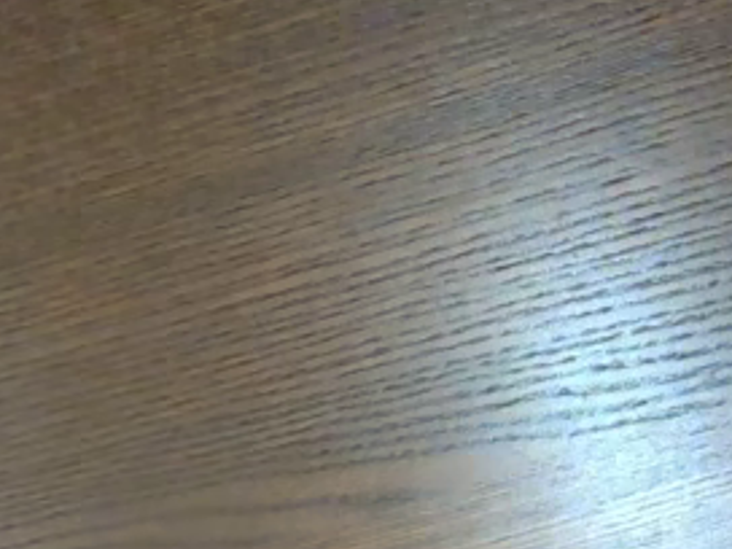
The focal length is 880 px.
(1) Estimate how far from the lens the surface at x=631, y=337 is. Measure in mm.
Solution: 194mm
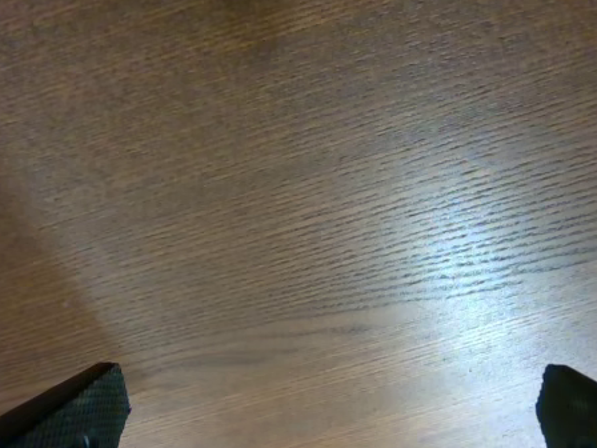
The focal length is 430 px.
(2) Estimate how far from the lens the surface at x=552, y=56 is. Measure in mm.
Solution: 147mm
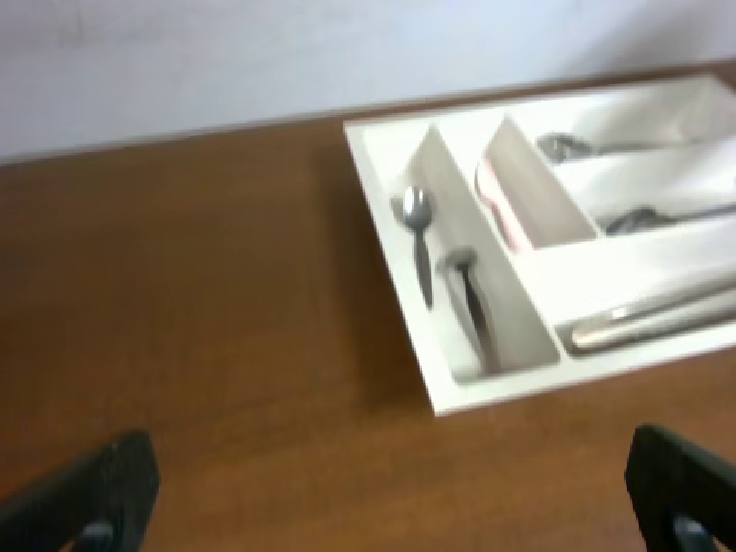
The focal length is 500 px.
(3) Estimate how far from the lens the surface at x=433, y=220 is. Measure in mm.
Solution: 482mm
